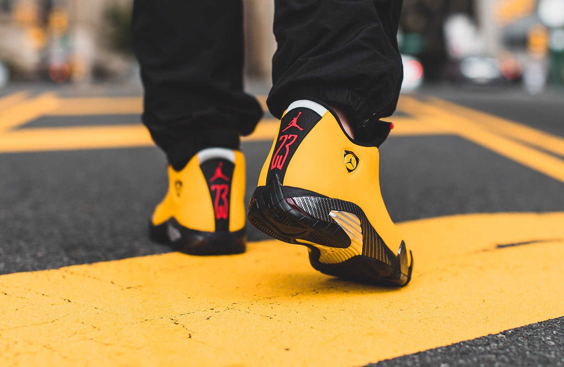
<question>Not the pixel distance, the real one: how far is the black rubber outsole seen at x=324, y=234 from the yellow leather upper seen at x=336, y=176?</question>
<answer>2.6 inches</answer>
